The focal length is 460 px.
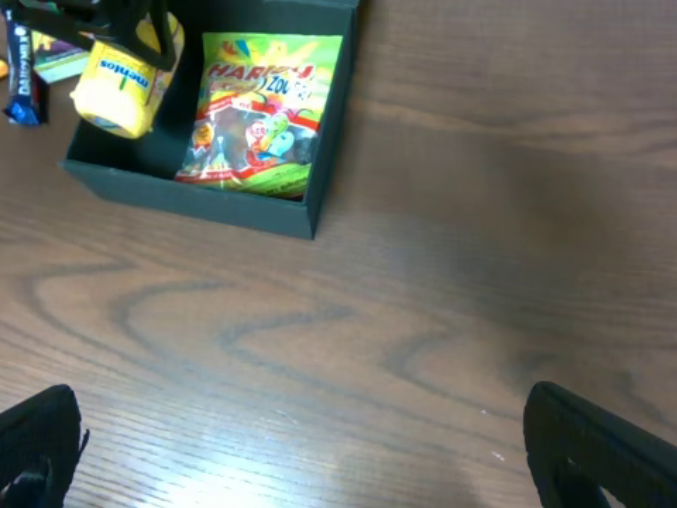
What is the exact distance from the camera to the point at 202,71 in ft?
1.458

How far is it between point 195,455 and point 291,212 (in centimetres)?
20.4

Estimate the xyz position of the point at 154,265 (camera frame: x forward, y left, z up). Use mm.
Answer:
(390, 163, -10)

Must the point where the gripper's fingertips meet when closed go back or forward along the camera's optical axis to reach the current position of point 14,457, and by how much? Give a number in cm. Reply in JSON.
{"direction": "back", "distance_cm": 2.1}

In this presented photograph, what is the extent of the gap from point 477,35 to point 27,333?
50.2 centimetres

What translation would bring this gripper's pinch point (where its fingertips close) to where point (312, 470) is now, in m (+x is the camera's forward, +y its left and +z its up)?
(0.253, 0.011, -0.130)

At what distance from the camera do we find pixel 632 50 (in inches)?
17.90

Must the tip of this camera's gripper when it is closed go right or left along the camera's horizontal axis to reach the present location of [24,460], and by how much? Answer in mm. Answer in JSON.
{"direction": "left", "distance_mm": 46}

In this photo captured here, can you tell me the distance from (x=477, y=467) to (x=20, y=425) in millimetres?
344

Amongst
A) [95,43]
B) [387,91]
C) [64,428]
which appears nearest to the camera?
[64,428]

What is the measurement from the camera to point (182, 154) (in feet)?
1.379

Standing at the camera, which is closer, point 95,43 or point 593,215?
point 95,43

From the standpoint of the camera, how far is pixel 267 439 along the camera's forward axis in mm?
353

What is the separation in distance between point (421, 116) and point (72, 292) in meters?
0.354

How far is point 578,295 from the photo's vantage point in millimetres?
388

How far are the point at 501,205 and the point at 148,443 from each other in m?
0.354

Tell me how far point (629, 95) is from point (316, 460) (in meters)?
0.424

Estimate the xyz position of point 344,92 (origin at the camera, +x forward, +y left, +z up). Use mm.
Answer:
(420, -5, 148)

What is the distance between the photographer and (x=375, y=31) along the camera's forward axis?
1.513ft

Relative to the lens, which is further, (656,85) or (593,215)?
(656,85)

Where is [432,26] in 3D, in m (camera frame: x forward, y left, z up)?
(0.463, -0.092, 0.227)

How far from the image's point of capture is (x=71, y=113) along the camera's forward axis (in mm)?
433

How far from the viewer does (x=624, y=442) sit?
0.071 metres

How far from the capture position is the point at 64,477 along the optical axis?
3.46 inches

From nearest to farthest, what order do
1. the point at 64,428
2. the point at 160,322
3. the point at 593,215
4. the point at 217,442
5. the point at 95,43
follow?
the point at 64,428, the point at 95,43, the point at 217,442, the point at 160,322, the point at 593,215

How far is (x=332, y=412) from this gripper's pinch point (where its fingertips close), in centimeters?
28.0

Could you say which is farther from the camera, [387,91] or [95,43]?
[387,91]
